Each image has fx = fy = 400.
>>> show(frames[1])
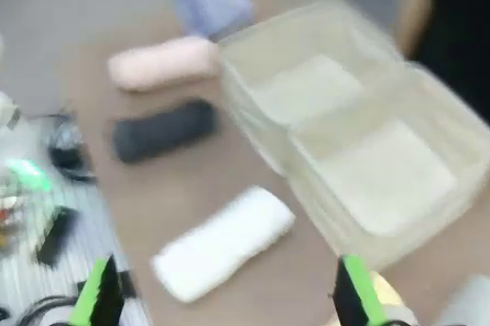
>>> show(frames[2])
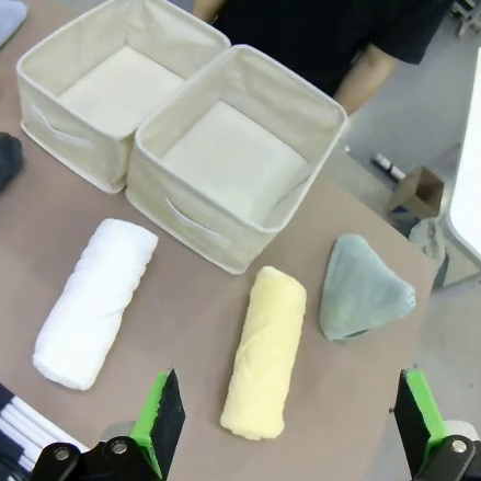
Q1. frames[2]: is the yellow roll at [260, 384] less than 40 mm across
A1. No

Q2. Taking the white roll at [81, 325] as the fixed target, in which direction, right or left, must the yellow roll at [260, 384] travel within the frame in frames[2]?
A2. Left

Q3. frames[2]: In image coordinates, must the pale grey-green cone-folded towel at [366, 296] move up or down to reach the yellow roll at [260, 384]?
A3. Down

